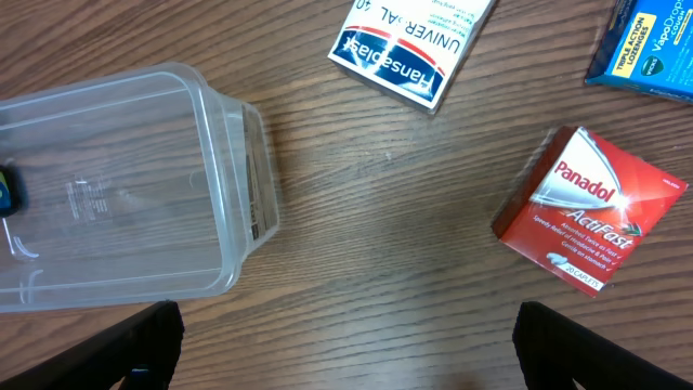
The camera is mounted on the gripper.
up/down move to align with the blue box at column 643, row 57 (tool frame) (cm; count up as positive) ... 5.9
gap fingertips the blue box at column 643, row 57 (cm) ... 23.5
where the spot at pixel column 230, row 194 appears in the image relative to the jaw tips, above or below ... above
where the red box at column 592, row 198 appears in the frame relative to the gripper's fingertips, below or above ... above
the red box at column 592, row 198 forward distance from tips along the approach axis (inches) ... 4.9
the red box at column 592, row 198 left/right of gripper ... right
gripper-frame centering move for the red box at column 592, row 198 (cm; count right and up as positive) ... [15.4, -2.1]
